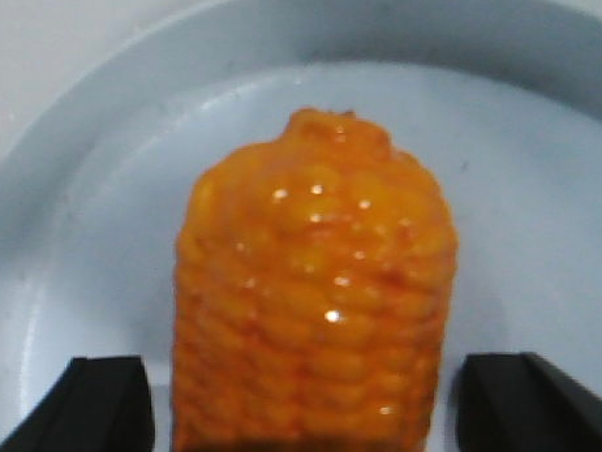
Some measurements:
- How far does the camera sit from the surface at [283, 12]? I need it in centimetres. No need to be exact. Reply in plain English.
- The surface at [283, 12] has a depth from the camera of 13 centimetres.
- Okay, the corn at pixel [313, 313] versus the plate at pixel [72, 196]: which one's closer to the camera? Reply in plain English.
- Out of the corn at pixel [313, 313] and the plate at pixel [72, 196], closest to the camera is the corn.
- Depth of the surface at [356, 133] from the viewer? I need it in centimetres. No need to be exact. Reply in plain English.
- From where the picture was taken, the surface at [356, 133] is about 10 centimetres away.
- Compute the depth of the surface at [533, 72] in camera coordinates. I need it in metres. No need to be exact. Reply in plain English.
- Measured from the camera, the surface at [533, 72] is 0.12 metres away.
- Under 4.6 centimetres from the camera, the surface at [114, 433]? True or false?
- False
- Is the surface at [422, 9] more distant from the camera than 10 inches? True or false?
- False
